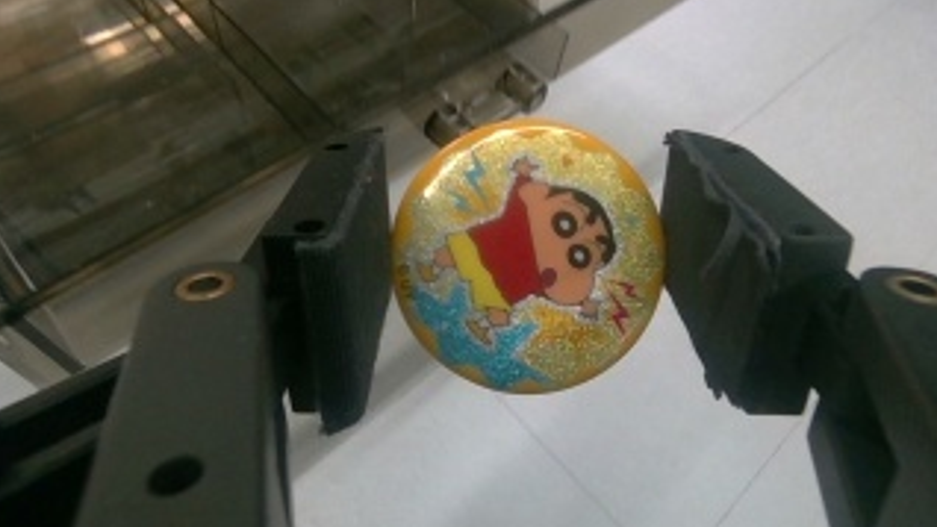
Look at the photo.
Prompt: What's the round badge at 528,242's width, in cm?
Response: roughly 3.9 cm

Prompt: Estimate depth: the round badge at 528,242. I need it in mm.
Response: roughly 92 mm

